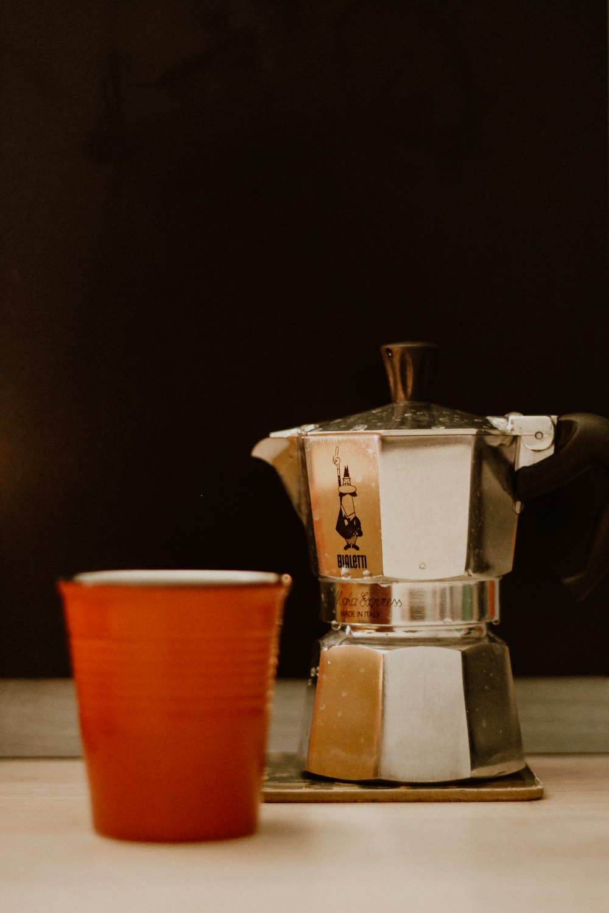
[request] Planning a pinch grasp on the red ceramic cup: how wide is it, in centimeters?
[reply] 7.3 cm
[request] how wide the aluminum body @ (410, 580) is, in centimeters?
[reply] 6.1 cm
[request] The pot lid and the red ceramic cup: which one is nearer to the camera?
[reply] the red ceramic cup
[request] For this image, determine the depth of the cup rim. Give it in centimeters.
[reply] 47.3 cm
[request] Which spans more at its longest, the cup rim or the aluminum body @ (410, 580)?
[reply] the aluminum body
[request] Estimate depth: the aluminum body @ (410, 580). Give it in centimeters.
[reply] 53.0 cm
